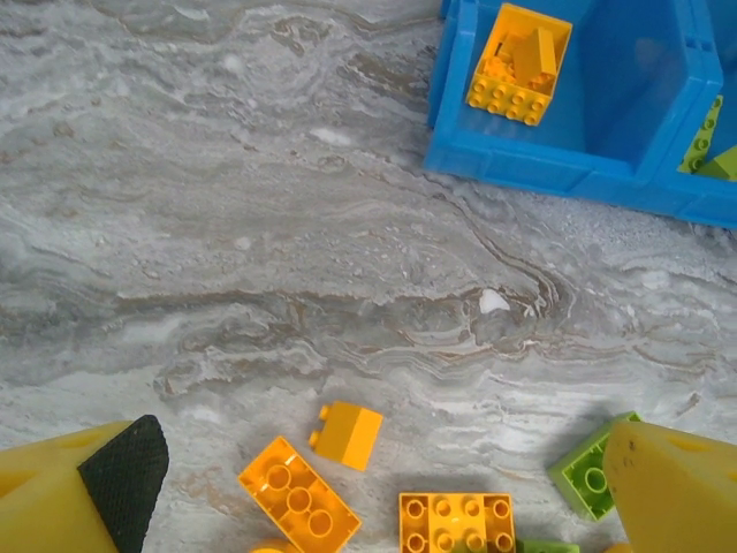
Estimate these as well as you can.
Viewing this photo upside down, on which side of the green brick @ (577,475) does the orange lego @ (308,512) appear: left or right? right
If this picture were rotated 180 degrees, would the orange lego @ (308,512) end up to the right or left of the green brick @ (577,475)? right
Suppose another picture is butted against this photo's left edge. Is the blue bin @ (640,81) nearer that shared border than the opposite edge? no
